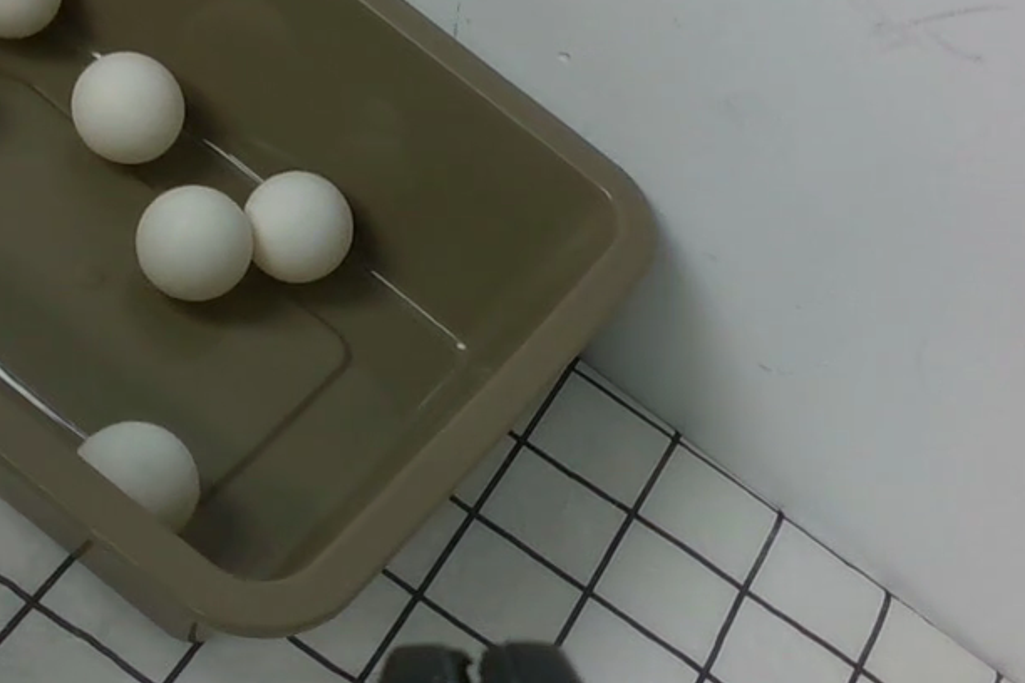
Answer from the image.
[request] Guess how far the table tennis ball near (x=196, y=231) is from the lens. Answer in m. Round it.
[reply] Approximately 0.51 m.
[request] Is the table tennis ball near (x=196, y=231) small enough across to fit a 0.05 m opening? (yes/no)
[reply] yes
